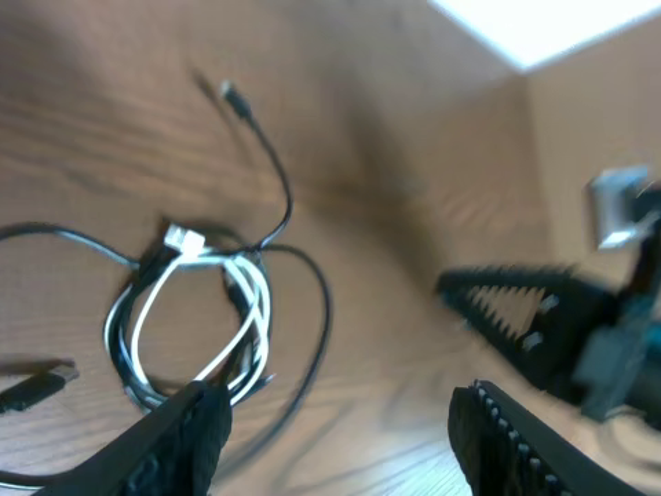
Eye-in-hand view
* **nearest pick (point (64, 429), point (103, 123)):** point (64, 429)
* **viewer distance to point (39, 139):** 270 mm
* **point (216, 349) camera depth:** 333 mm
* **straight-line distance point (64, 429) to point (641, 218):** 334 mm
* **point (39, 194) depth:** 266 mm
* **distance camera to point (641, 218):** 221 mm
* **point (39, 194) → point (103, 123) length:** 64 mm
